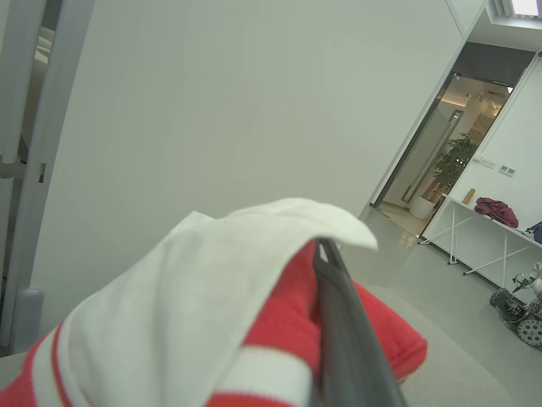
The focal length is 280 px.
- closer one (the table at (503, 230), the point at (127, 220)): point at (127, 220)
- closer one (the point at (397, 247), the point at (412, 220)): point at (397, 247)
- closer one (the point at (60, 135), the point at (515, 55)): point at (60, 135)
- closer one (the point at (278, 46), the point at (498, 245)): point at (278, 46)
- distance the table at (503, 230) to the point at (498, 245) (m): 0.18
